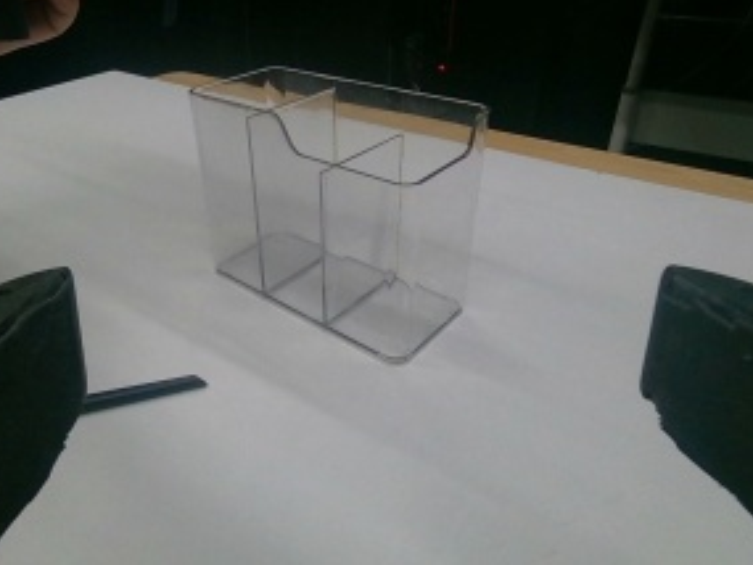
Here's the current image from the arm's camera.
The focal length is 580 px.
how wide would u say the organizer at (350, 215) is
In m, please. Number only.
0.134

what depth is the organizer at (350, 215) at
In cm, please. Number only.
22.9

